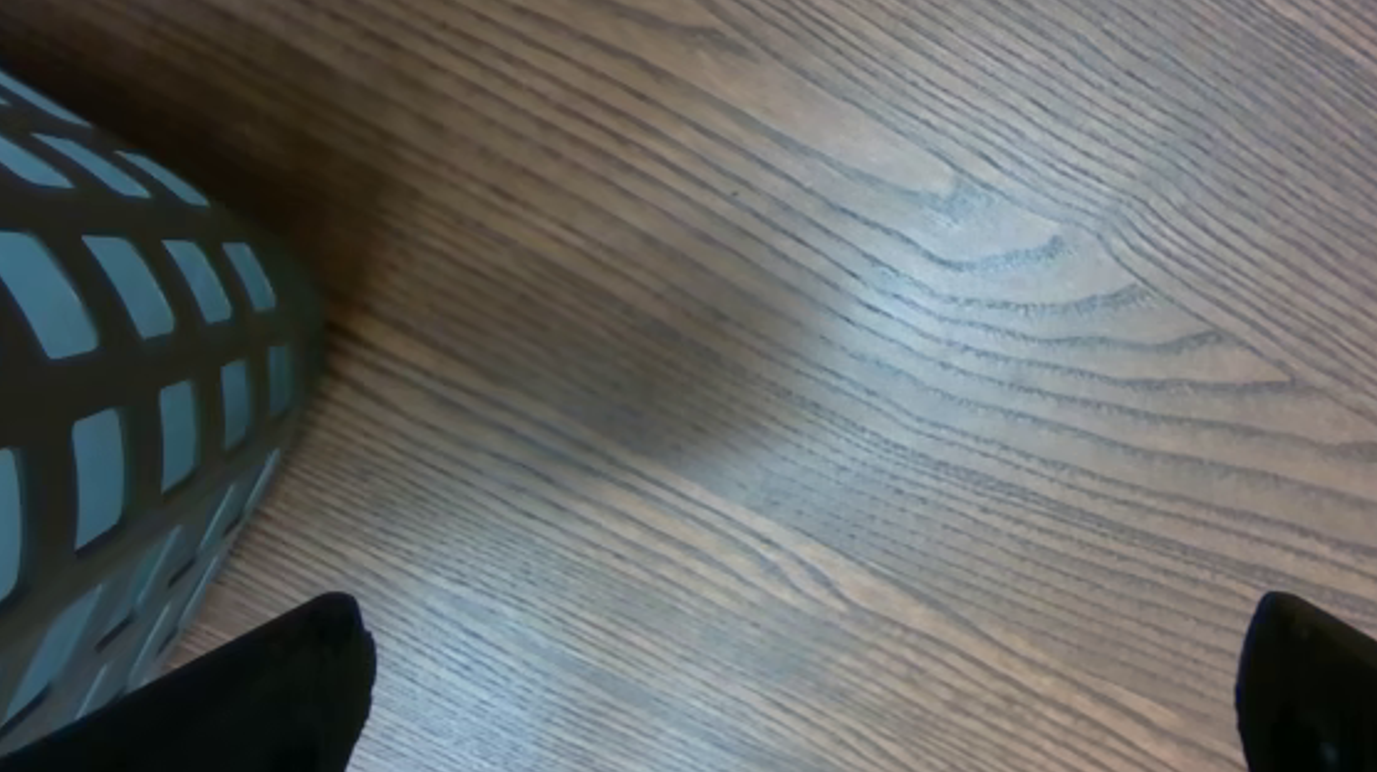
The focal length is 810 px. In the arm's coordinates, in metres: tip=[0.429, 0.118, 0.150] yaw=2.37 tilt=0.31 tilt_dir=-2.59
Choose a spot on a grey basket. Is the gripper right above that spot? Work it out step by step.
Grey basket: at (142, 303)
Where the gripper would land: (721, 389)
Offset right in the image: about -0.101 m
Offset up in the image: about 0.035 m
Image right, in the arm's axes = (cos(yaw), sin(yaw)) = (cos(2.37), sin(2.37)) = (-0.717, 0.697)
Image up, in the arm's axes = (-sin(yaw), cos(yaw)) = (-0.697, -0.717)
Move = offset right * image right + offset up * image up = -0.101 * (-0.717, 0.697) + 0.035 * (-0.697, -0.717) = (0.048, -0.095) m
Target = tip + move = (0.429, 0.118) + (0.048, -0.095) = (0.477, 0.023) m
Length of the move = sqrt(0.048^2 + (-0.095)^2) = 0.106 m
Lined up (within 0.02 m)? 0.106 >= 0.02, so no
